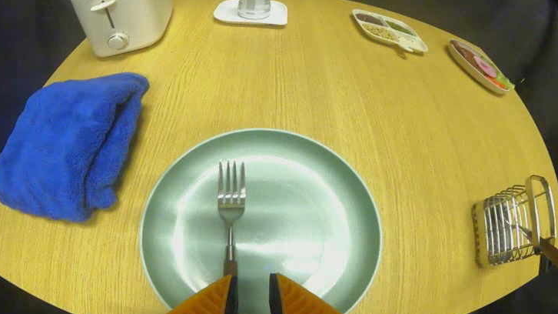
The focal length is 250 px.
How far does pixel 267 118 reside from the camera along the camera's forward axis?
0.902 feet

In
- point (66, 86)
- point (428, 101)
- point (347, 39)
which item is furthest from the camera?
point (347, 39)

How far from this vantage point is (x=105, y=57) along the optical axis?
300 mm

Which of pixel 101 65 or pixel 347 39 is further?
pixel 347 39

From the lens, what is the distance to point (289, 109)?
0.286 m

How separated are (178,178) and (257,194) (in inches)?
2.74

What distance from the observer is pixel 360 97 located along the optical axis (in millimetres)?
318

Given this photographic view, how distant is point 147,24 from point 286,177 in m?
0.304

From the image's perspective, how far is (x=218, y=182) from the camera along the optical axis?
0.705 feet

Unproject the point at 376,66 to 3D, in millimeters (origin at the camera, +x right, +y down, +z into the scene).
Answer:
(163, -173, 370)

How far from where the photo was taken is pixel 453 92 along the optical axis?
1.236ft

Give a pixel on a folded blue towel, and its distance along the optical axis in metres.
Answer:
(70,144), 0.152 metres

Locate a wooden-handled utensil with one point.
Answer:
[550,252]

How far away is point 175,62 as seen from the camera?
1.016 feet

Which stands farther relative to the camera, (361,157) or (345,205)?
(361,157)

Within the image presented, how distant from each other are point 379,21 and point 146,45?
0.493 meters

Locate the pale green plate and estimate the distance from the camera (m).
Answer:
(343, 202), 0.220 m

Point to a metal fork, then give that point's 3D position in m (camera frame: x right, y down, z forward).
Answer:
(230, 202), at (-0.040, 0.043, 0.206)

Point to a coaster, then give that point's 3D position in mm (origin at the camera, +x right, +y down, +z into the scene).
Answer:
[228,12], at (-87, -319, 401)

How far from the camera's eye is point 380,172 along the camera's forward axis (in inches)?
10.08

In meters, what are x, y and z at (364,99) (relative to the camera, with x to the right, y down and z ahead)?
(0.115, -0.089, 0.317)

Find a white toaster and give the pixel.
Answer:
(122,8)

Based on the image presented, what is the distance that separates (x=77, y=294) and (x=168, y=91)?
0.904ft
